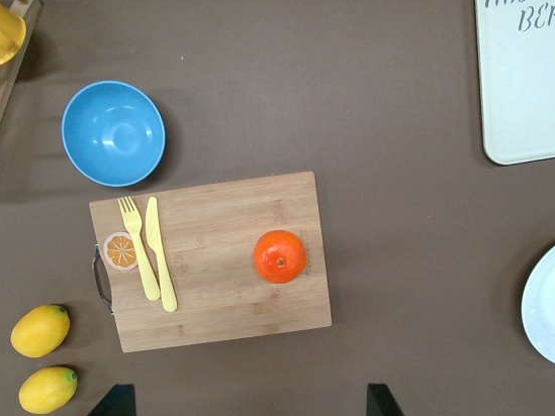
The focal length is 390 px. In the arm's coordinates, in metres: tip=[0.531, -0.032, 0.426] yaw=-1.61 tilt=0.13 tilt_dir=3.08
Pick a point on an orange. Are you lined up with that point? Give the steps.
Orange: pixel (279, 252)
Spot straight below the gripper: (270, 225)
Gap right in the image ≈ 0.012 m
Gap up in the image ≈ -0.027 m
Image right, in the arm's axes = (cos(yaw), sin(yaw)) = (cos(-1.61), sin(-1.61)) = (-0.039, -0.999)
Image up, in the arm's axes = (-sin(yaw), cos(yaw)) = (0.999, -0.039)
Move = gap right × image right + gap up × image up = 0.012 × (-0.039, -0.999) + (-0.027) × (0.999, -0.039) = (-0.027, -0.011) m
Goal = tip + move = (0.531, -0.032) + (-0.027, -0.011) = (0.504, -0.043) m
Distance to move = √((-0.027)² + (-0.011)²) = 0.029 m
Lined up (within 0.02 m)? 0.029 ≥ 0.02, so no
